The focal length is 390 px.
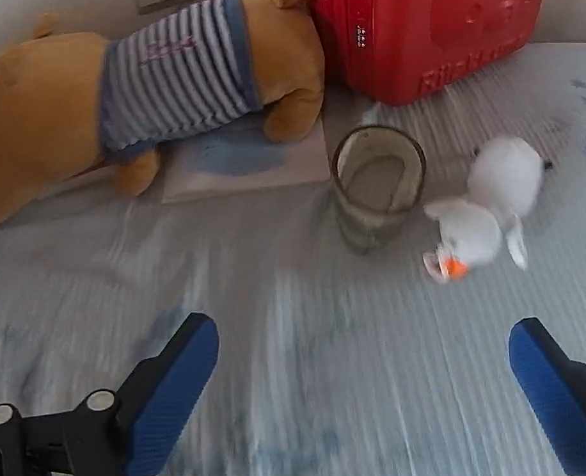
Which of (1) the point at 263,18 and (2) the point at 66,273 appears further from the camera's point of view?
(2) the point at 66,273

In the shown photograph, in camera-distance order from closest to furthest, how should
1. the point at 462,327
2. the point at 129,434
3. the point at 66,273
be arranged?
the point at 129,434, the point at 462,327, the point at 66,273

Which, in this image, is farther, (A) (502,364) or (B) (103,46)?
(B) (103,46)

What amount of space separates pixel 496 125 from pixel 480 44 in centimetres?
9.4

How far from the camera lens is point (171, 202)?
37.4 cm

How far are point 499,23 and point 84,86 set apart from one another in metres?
0.429

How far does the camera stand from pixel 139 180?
0.370 m

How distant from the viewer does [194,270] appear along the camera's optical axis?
33.3cm

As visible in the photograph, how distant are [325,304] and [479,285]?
12.4 cm

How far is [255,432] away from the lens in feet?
0.847

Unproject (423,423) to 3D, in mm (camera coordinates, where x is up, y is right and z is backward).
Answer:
(-133, 86, -243)

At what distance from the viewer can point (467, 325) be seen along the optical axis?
0.273 m

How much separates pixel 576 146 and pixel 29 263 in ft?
2.041

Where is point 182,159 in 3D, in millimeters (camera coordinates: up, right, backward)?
(79, -116, -392)

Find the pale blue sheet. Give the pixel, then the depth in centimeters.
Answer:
(361, 450), 24.1 centimeters

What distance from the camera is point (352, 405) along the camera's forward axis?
25.8 cm

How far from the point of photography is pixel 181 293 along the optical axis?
1.059ft

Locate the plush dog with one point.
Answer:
(131, 105)

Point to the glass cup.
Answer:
(377, 185)

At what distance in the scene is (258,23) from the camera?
30.7 centimetres
